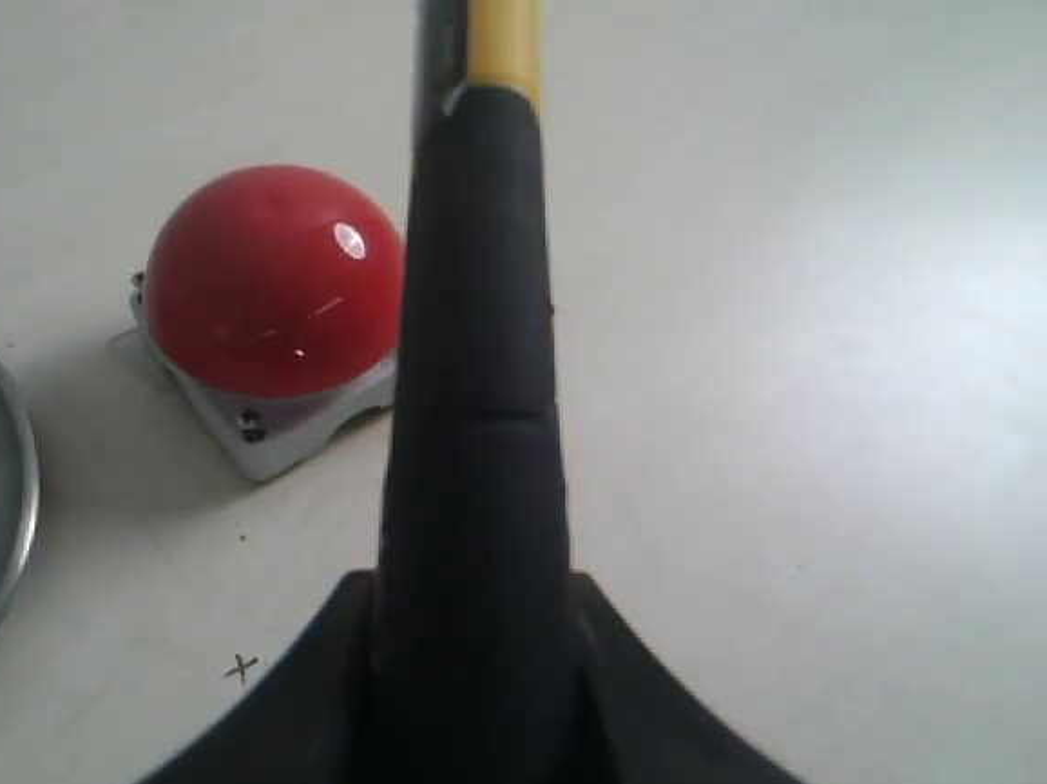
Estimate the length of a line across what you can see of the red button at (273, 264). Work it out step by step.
Actual size ~ 7.7 cm
Endpoints: (273, 167), (273, 397)
Apparent size = 397 - 167 = 230 px
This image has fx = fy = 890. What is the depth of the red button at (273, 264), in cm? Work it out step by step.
Depth = focal length * actual size / apparent size = 890 * 7.7 / 230 = 29.8 cm
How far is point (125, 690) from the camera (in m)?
0.27
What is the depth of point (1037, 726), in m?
0.30
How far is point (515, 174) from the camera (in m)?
0.11
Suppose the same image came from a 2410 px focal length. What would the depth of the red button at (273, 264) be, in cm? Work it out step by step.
Depth = focal length * actual size / apparent size = 2410 * 7.7 / 230 = 80.7 cm
